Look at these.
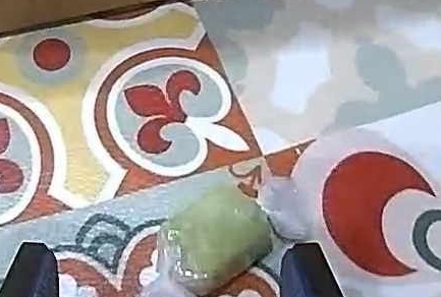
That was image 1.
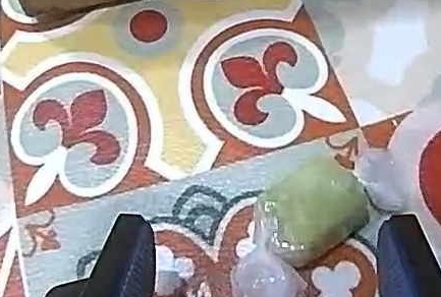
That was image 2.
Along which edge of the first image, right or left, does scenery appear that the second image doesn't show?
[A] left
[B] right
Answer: B
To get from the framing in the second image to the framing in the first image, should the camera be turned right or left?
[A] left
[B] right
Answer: B
